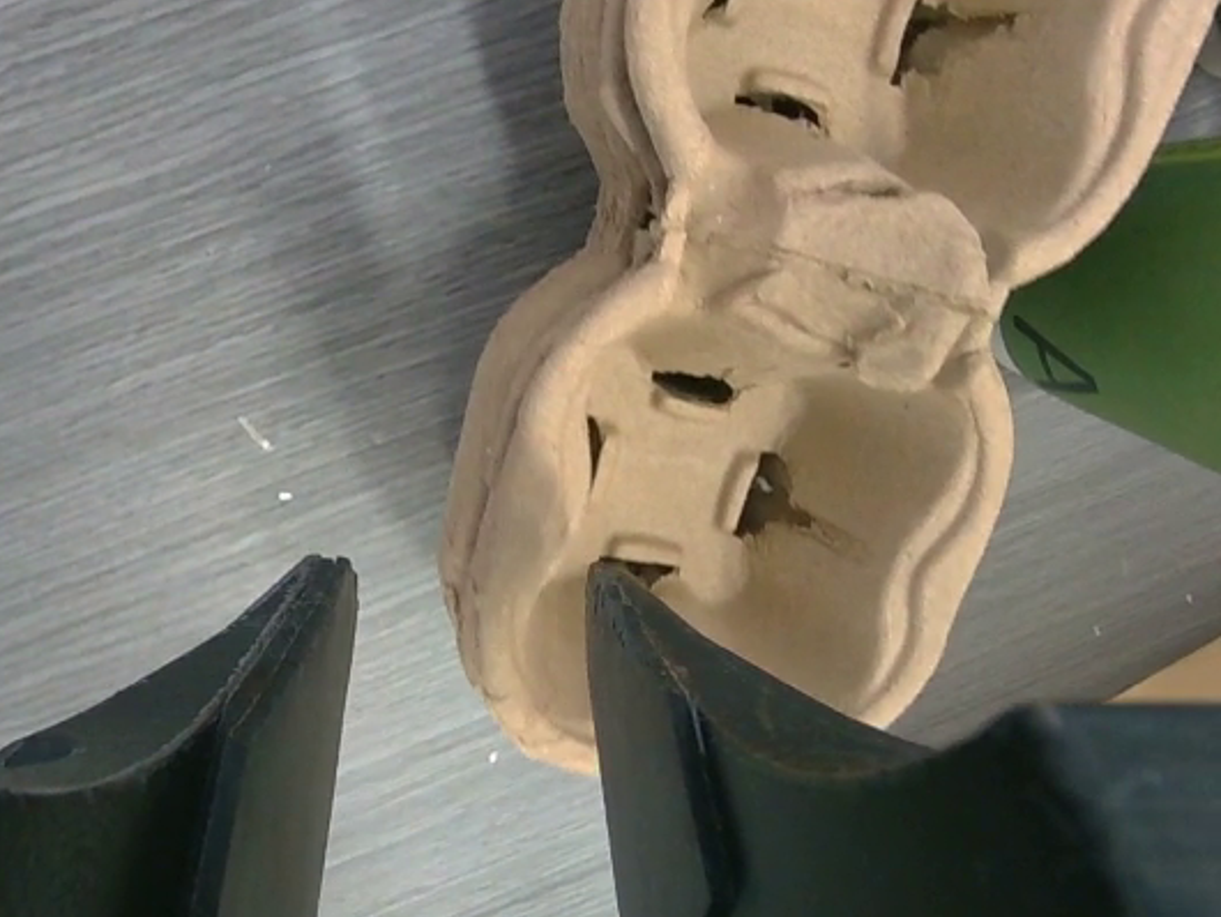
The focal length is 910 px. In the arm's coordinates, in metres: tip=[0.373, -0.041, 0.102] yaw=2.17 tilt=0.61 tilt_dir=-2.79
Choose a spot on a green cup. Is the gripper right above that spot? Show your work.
Green cup: at (1116, 335)
Spot straight below the gripper: (447, 532)
Offset right in the picture ≈ 0.150 m
Offset up in the picture ≈ 0.032 m
Picture right, in the arm's axes = (cos(yaw), sin(yaw)) = (cos(2.17), sin(2.17)) = (-0.564, 0.826)
Picture up, in the arm's axes = (-sin(yaw), cos(yaw)) = (-0.826, -0.564)
Move = offset right × picture right + offset up × picture up = 0.150 × (-0.564, 0.826) + 0.032 × (-0.826, -0.564) = (-0.111, 0.106) m
Goal = tip + move = (0.373, -0.041) + (-0.111, 0.106) = (0.262, 0.065) m
Length of the move = √((-0.111)² + 0.106²) = 0.153 m
Lined up (within 0.02 m)? 0.153 ≥ 0.02, so no
